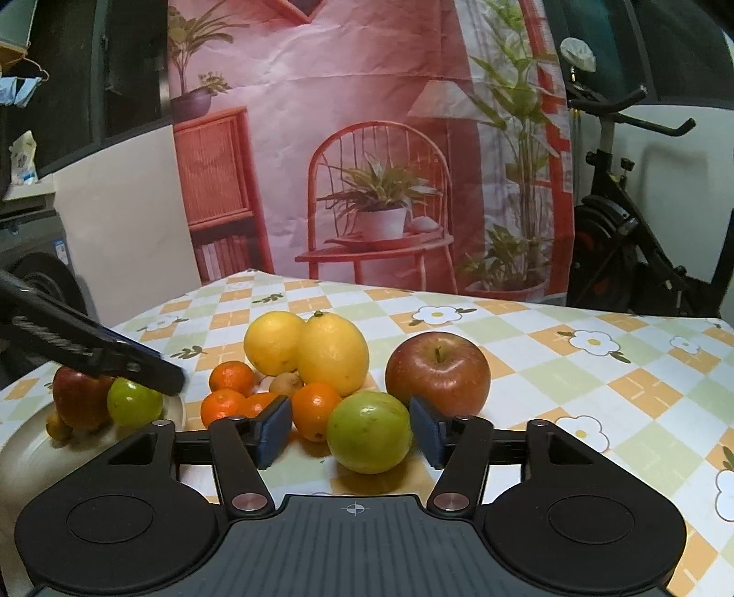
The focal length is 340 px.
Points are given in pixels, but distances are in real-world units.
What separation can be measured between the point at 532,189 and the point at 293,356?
1002 millimetres

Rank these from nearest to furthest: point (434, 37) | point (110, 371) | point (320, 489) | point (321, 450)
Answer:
point (110, 371), point (320, 489), point (321, 450), point (434, 37)

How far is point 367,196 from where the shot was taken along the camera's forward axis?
865 millimetres

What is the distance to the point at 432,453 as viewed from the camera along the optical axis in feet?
0.318

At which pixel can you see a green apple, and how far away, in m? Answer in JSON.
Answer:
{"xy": [133, 402], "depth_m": 0.209}

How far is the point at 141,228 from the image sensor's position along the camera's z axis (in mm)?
1036

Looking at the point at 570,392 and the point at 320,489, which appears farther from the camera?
the point at 570,392

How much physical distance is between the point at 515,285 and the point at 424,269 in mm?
343

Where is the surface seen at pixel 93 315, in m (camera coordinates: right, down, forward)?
(-1.044, -0.027, 1.095)

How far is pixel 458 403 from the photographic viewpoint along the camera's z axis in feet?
0.593

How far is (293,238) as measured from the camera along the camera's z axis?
34.36 inches

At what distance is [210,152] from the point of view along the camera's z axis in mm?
742

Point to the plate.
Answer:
(19, 455)

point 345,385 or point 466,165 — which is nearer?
point 345,385

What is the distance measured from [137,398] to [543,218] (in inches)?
45.43

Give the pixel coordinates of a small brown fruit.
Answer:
(58, 427)

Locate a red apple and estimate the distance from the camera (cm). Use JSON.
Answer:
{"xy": [76, 400], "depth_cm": 19.7}

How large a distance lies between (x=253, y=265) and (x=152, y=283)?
0.537 m

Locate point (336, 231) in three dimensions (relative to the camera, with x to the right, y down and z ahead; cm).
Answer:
(-4.1, -24.0, 88.8)

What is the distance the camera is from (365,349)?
0.249m

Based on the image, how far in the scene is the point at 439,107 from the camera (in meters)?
0.795
